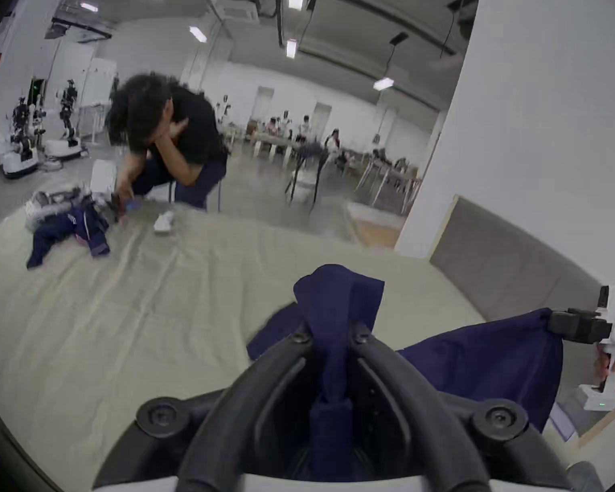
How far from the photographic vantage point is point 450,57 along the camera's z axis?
2854mm

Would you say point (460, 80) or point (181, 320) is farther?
point (460, 80)

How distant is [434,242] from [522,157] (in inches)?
25.01

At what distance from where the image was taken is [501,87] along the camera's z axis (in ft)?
2.295

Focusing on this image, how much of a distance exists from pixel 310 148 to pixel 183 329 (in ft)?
9.102

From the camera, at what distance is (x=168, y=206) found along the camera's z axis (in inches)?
32.63

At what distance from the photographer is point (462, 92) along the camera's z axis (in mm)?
1002

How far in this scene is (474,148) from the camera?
0.935 metres

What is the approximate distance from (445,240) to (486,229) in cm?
24.6

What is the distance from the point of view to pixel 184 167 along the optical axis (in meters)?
0.796

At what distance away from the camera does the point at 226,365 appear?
0.377 meters

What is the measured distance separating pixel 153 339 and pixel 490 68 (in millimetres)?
1837

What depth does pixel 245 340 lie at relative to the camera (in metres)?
0.440

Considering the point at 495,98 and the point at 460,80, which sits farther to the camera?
the point at 460,80

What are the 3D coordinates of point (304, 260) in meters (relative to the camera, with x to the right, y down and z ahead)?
(-0.011, 0.049, 0.782)

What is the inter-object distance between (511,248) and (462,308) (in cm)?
30.8

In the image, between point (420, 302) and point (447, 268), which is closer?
point (420, 302)

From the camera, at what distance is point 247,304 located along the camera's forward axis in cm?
53.3

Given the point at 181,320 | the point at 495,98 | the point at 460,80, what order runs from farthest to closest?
1. the point at 460,80
2. the point at 495,98
3. the point at 181,320

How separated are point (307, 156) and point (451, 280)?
237.3 cm

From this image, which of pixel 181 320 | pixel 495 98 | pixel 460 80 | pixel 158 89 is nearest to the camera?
pixel 181 320

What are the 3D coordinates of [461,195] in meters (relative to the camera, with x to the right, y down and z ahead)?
(0.750, -0.242, 0.929)

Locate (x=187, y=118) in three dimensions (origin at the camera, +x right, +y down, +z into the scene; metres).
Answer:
(-0.475, -0.472, 0.719)
